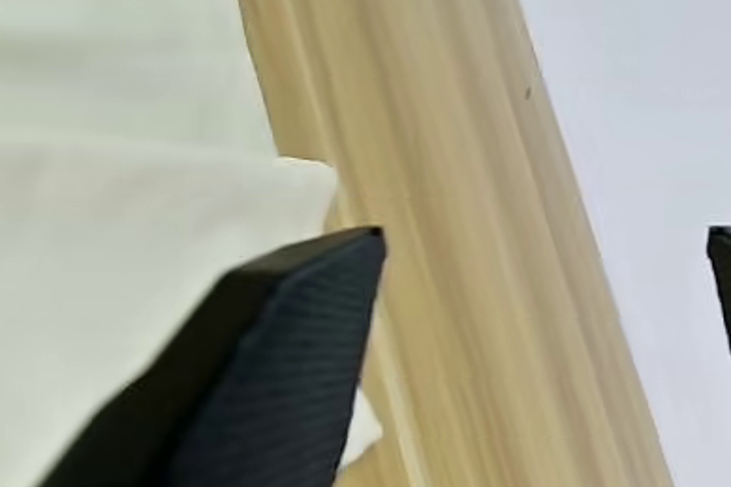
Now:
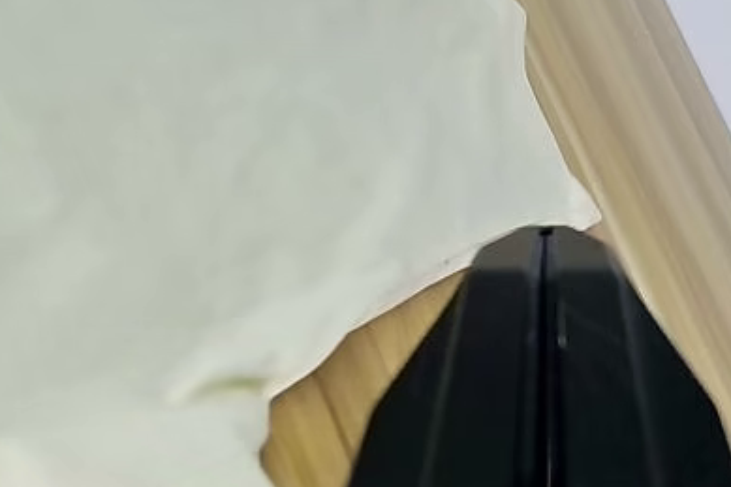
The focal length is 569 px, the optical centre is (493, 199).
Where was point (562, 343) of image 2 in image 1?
on the gripper
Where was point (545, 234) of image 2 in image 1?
on the gripper
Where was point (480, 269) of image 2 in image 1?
on the gripper
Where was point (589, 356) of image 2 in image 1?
on the gripper
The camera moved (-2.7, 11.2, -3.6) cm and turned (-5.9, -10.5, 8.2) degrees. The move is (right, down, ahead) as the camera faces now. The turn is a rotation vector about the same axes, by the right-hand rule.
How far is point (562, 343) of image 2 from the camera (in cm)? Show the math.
Match in image 1: it moves with the camera, so can't triangulate
Estimated depth ≈ 6.4 cm
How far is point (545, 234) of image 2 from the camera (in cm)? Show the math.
Match in image 1: it moves with the camera, so can't triangulate
Estimated depth ≈ 8.9 cm
